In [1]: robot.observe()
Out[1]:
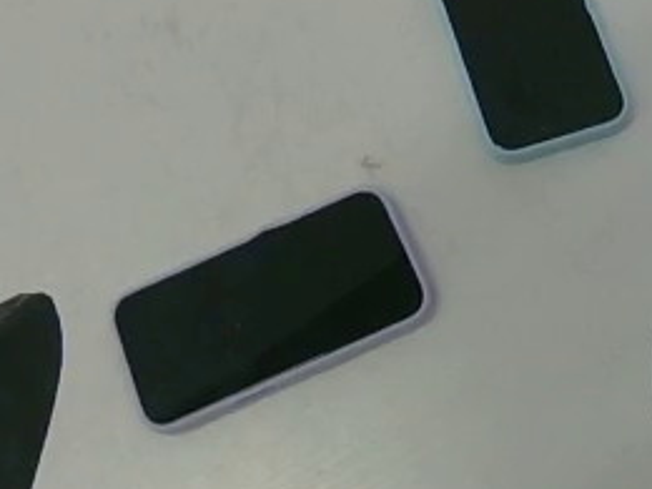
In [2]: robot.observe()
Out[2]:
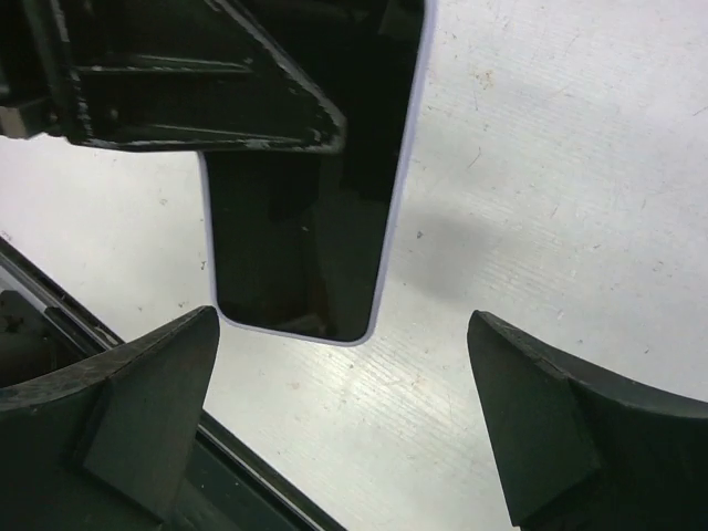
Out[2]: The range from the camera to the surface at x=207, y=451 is 37.3cm.
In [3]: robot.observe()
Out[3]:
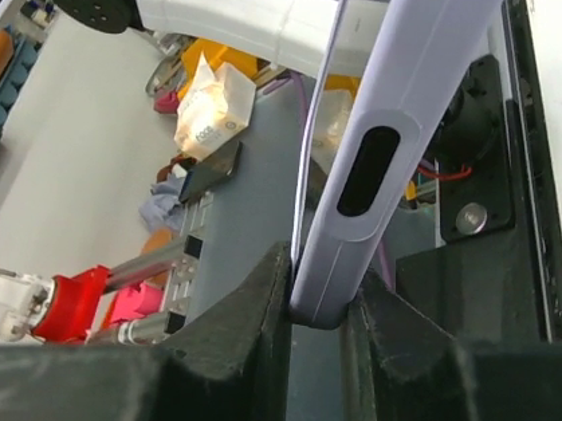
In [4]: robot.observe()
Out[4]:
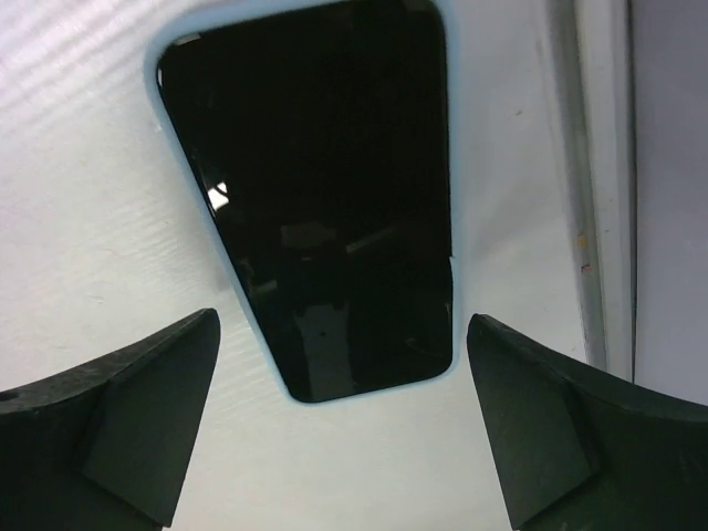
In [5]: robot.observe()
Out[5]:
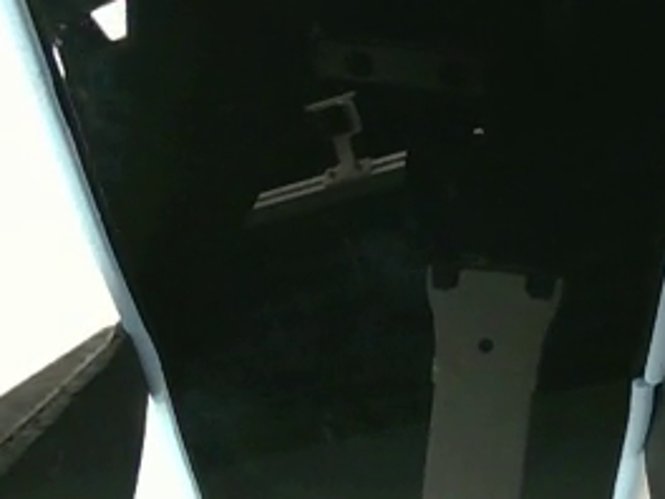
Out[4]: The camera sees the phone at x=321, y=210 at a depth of 12.9cm.
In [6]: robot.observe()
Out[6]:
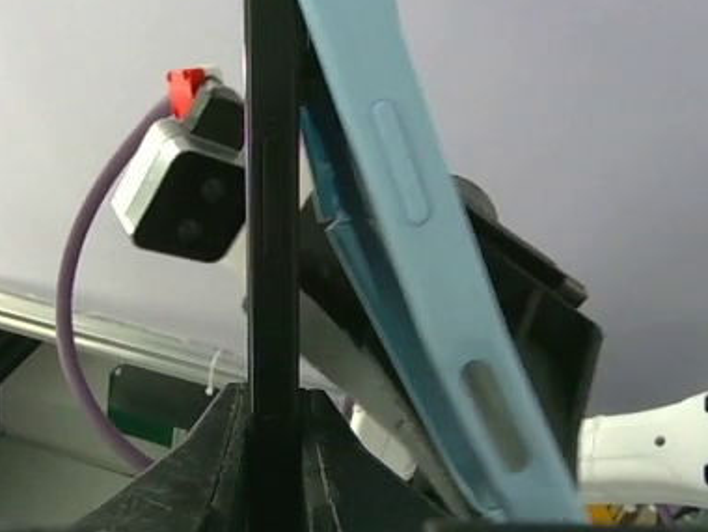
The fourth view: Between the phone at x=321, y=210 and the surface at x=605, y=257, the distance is 12.3cm.
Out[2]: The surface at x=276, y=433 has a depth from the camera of 35.3cm.
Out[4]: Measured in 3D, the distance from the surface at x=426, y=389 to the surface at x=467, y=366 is 2.3cm.
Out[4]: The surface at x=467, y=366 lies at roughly 20.4cm from the camera.
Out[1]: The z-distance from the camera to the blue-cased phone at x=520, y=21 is 50.4cm.
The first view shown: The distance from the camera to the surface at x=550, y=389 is 45.8cm.
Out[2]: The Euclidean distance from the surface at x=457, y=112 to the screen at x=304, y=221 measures 21.7cm.
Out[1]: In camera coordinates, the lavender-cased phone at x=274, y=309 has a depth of 48.8cm.
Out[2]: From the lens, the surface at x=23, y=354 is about 41.2cm away.
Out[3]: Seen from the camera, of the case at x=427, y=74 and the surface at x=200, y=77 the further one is the surface at x=200, y=77.
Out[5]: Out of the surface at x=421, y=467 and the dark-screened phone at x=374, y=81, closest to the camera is the dark-screened phone at x=374, y=81.
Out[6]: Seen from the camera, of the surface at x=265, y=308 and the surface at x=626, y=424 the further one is the surface at x=626, y=424.
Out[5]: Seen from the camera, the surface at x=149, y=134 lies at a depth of 11.0cm.
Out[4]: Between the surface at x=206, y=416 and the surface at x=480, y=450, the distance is 16.3cm.
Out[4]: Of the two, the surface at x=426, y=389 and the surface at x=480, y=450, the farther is the surface at x=480, y=450.
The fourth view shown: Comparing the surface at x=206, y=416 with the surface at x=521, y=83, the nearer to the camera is the surface at x=521, y=83.
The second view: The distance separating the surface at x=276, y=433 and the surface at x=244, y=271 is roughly 21.7cm.
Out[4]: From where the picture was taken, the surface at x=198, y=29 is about 9.7cm away.
